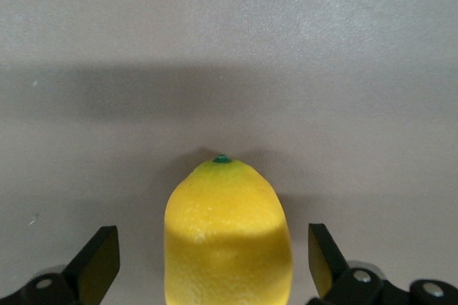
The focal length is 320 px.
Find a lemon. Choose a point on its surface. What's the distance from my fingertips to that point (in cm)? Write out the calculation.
Where the fingertips would meet: at (213, 230), depth ≈ 16.4 cm
Lemon: at (228, 249), depth ≈ 12.3 cm
Ahead = object depth − fingertip depth = 12.3 − 16.4 = -4.1 cm
Right of the fingertips ≈ 0.8 cm
Down from the fingertips ≈ -0.7 cm
Straight-line distance = √(ahead² + right² + down²) = √((-4.1)² + 0.8² + (-0.7)²) = 4.2 cm
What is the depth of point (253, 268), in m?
0.12
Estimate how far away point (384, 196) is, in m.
0.18
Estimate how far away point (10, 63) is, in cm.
17.2
